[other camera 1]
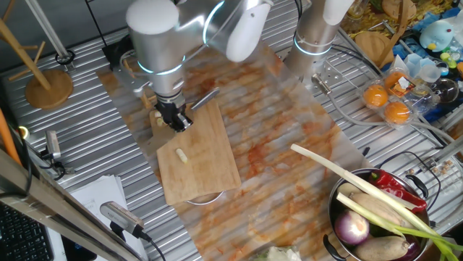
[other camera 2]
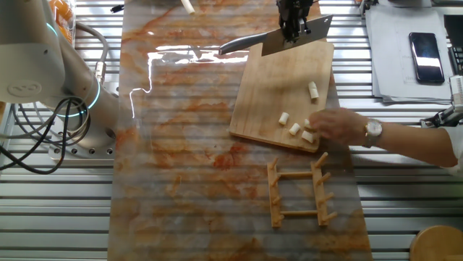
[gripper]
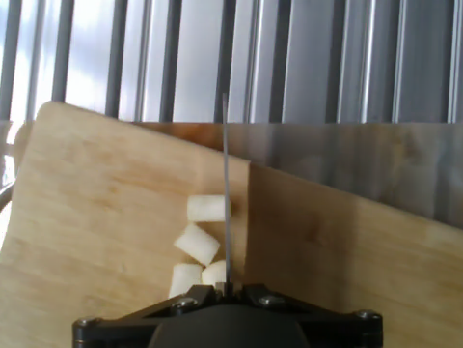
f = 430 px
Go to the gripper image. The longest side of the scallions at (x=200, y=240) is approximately 26 millimeters.
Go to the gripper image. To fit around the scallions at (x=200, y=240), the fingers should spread 18 millimeters.
